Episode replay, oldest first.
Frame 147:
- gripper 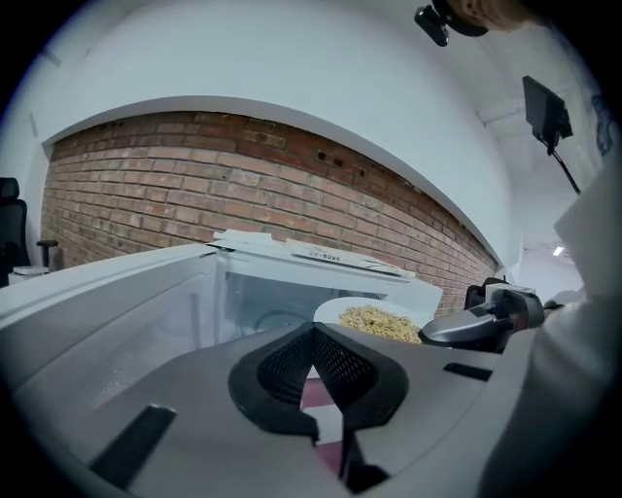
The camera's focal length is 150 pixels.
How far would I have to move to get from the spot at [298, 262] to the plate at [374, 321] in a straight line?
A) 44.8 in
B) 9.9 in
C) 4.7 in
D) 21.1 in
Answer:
C
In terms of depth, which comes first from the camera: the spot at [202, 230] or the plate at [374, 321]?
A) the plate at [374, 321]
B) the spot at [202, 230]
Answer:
A
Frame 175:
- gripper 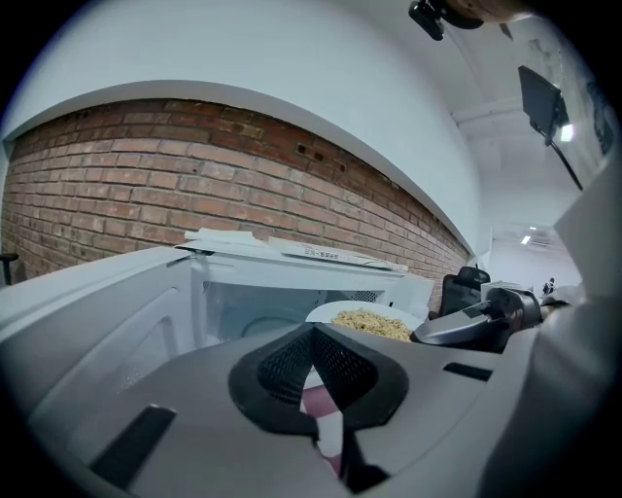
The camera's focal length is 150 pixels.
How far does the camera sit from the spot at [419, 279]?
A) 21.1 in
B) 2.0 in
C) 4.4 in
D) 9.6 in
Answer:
D
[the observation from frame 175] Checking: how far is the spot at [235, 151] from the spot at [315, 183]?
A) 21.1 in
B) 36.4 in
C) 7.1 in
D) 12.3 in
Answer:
D
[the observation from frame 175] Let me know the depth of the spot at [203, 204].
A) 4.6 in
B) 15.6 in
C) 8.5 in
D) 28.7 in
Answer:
B
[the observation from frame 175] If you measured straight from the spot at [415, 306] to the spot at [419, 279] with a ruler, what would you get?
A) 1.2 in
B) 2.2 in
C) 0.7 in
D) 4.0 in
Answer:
B
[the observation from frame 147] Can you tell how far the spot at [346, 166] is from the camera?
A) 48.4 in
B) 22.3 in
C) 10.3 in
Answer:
B
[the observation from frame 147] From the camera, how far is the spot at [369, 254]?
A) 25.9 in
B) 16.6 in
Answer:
A
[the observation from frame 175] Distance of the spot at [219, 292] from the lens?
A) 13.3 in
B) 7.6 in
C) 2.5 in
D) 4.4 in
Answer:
A
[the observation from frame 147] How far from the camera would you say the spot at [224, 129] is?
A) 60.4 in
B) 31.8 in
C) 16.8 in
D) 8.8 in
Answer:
C
